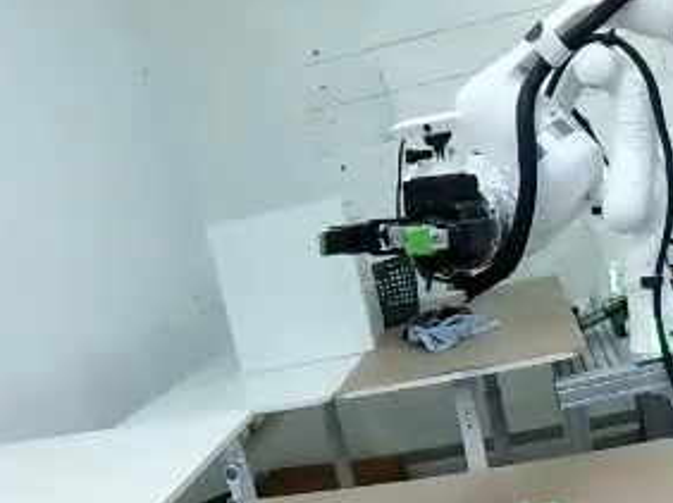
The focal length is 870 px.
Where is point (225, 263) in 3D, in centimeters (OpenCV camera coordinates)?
(-29.6, 3.2, 231.0)

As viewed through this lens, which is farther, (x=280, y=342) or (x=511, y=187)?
(x=280, y=342)

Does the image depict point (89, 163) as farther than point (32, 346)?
Yes

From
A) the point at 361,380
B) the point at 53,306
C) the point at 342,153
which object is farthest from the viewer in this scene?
the point at 342,153

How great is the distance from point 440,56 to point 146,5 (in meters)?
1.15

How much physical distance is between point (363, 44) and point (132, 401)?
153.5 cm

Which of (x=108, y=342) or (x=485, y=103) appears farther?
(x=108, y=342)

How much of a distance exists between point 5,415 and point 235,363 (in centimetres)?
72.6

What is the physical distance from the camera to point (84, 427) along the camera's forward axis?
240.6 centimetres

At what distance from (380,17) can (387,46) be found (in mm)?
109

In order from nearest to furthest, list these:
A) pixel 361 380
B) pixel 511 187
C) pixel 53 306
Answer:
pixel 511 187
pixel 361 380
pixel 53 306

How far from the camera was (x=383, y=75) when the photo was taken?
3176mm

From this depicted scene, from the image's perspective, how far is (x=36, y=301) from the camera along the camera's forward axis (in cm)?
229.6

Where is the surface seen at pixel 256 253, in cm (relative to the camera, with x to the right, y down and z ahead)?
(-21.0, 0.6, 229.4)

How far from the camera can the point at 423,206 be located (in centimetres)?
81.4

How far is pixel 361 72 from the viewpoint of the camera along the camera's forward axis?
318.6 cm

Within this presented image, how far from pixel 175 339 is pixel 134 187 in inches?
22.56

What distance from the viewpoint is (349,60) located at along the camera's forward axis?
3.18m

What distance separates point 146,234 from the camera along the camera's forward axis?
9.918 ft

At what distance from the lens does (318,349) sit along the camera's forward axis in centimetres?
229.7

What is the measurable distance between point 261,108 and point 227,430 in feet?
6.50

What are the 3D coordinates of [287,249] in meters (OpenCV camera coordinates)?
(-0.127, -0.006, 2.282)

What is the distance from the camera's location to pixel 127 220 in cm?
291.1
